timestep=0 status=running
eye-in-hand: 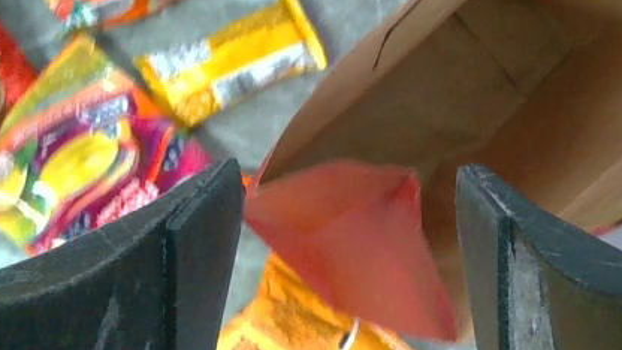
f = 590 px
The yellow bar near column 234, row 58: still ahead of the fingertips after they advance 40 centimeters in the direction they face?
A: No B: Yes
A: No
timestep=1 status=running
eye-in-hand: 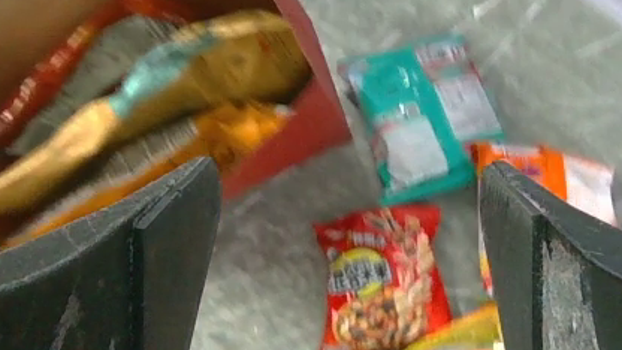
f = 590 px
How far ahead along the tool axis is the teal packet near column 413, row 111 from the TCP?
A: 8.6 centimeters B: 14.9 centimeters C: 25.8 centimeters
C: 25.8 centimeters
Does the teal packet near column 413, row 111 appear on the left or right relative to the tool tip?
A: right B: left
A: right
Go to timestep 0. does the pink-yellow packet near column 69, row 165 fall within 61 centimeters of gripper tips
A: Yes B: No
A: Yes
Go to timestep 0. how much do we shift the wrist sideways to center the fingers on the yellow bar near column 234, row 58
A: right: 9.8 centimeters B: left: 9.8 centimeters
B: left: 9.8 centimeters
